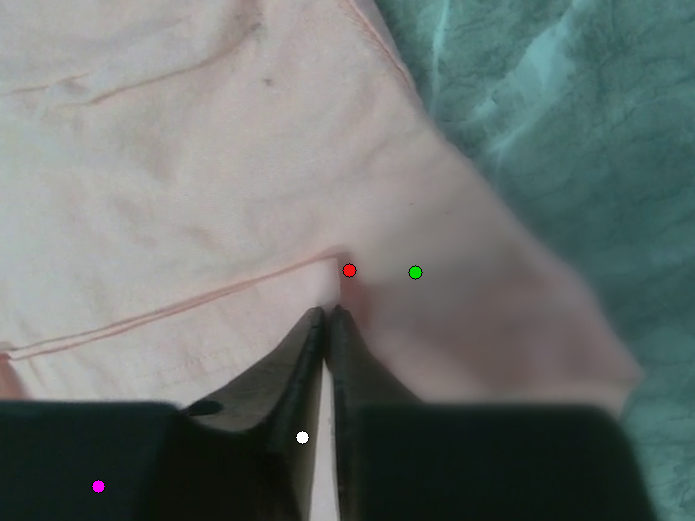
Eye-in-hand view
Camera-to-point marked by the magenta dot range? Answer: 3.1 cm
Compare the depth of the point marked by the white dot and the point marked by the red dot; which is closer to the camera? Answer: the point marked by the white dot
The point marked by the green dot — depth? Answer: 14.4 cm
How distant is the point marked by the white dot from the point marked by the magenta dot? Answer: 7.6 cm
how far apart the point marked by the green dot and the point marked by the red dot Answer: 2.1 cm
